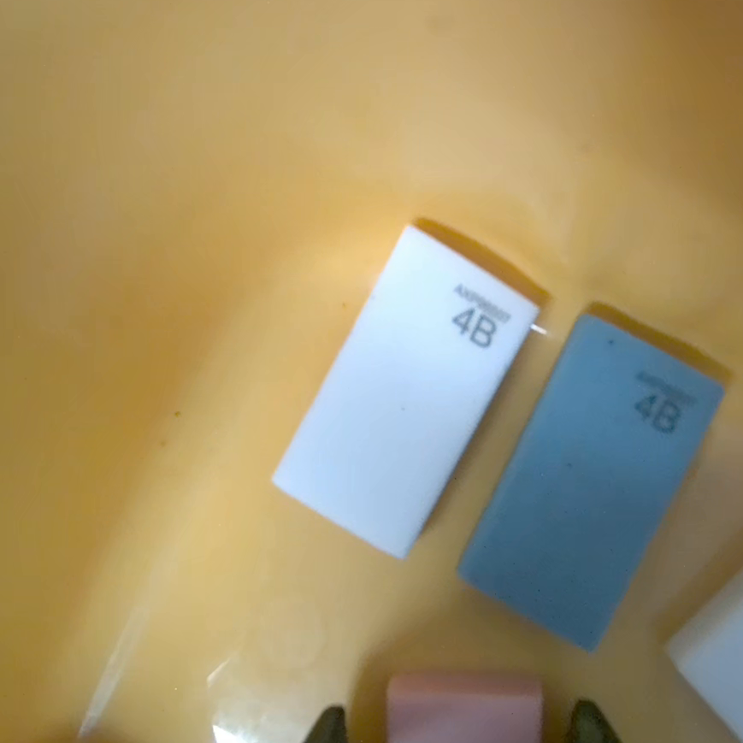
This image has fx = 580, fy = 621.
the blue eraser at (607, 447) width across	0.025 meters.
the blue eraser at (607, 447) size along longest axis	0.044 meters.
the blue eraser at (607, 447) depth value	0.089 meters.
